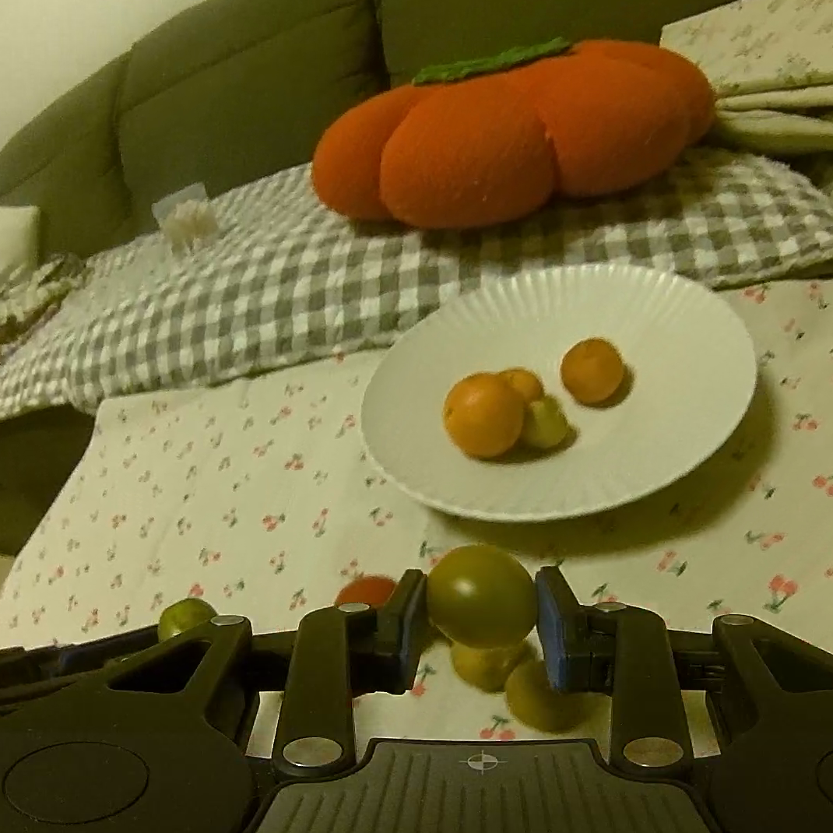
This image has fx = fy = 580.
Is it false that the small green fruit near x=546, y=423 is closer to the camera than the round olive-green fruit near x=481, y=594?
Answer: yes
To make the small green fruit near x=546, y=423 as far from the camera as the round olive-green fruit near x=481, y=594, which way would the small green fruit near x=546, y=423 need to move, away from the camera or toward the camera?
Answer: toward the camera
